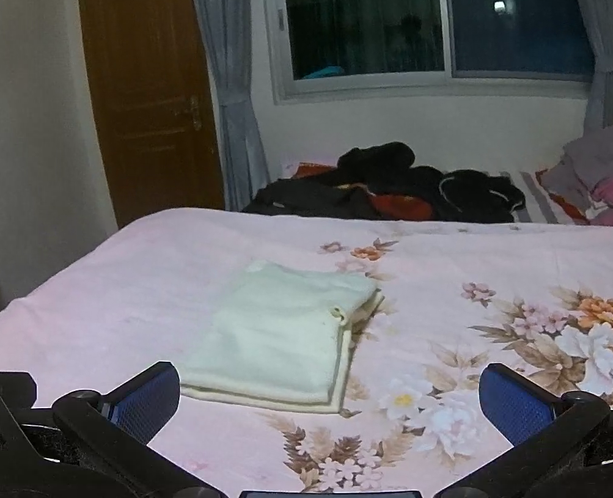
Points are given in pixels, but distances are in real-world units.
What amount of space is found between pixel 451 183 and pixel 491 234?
806 millimetres

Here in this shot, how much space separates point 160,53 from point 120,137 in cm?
58.7

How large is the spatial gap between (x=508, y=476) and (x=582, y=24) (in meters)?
2.442

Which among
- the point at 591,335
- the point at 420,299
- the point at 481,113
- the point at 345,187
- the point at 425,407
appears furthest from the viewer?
the point at 481,113

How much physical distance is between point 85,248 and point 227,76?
1417mm

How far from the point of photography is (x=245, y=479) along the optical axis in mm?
372

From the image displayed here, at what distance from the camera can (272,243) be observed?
0.841 meters

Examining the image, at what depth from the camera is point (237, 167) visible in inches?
91.09

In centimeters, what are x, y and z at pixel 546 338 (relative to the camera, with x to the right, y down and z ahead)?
(29.6, 11.1, 50.4)

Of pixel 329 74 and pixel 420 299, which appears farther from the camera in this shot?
pixel 329 74

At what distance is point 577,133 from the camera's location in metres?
1.934

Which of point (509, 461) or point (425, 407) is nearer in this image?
point (509, 461)

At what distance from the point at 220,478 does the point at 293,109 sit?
2124 mm

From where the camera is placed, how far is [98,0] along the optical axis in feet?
7.406

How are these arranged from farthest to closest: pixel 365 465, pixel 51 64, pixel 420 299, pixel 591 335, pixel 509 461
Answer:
pixel 51 64
pixel 420 299
pixel 591 335
pixel 365 465
pixel 509 461

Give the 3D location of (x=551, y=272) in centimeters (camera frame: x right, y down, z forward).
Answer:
(38.5, 3.6, 64.6)

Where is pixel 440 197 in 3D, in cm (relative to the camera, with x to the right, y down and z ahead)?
(47.1, -18.2, 155.5)

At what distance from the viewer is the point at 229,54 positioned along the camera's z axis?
208.8 cm

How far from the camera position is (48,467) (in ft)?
0.187

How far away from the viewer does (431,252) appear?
751 mm

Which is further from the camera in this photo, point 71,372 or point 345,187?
point 345,187

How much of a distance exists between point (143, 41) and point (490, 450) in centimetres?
261.5

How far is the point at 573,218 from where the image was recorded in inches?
57.30
